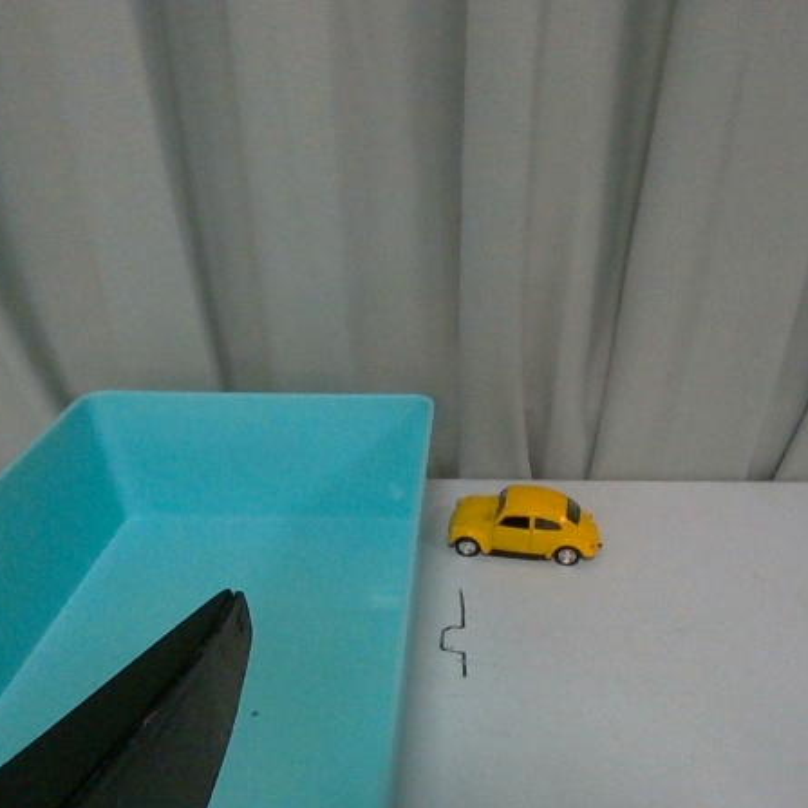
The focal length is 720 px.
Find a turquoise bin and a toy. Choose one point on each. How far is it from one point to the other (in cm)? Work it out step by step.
Turquoise bin: pixel (152, 501), depth ≈ 53.6 cm
Toy: pixel (530, 519), depth ≈ 48.8 cm
Offset across the image ≈ 27.7 cm
Depth offset = 53.6 − 48.8 = 4.8 cm
Distance = √(offset across the image² + depth offset²) = √(27.7² + 4.8²) = 28.1 cm
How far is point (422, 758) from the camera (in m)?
0.37
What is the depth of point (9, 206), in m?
0.47
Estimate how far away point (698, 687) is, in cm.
41.7
